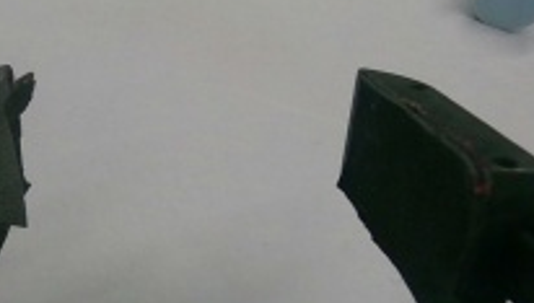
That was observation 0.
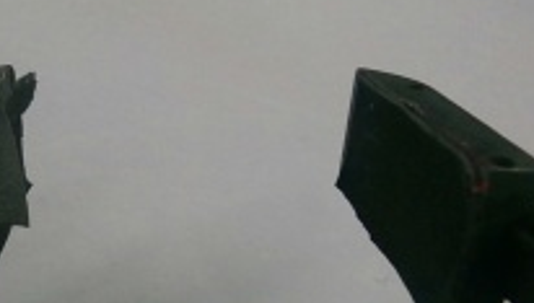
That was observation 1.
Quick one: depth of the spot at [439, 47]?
I'd say 10.4in.
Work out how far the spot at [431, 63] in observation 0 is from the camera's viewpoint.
It's 10.1in away.
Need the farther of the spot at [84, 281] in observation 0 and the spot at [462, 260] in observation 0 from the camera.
I'd go with the spot at [84, 281] in observation 0.
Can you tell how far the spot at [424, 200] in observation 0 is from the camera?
Maybe 3.7in.
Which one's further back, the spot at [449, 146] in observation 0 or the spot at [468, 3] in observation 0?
It's the spot at [468, 3] in observation 0.
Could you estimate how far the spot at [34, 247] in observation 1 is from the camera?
Estimated at 5.4in.
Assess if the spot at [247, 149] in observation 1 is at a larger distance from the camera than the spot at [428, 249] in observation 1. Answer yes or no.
yes
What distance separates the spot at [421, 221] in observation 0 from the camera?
Roughly 3.7in.
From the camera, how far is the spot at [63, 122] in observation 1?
It's about 6.7in away.
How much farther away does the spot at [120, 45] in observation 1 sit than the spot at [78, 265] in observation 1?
by 2.6in
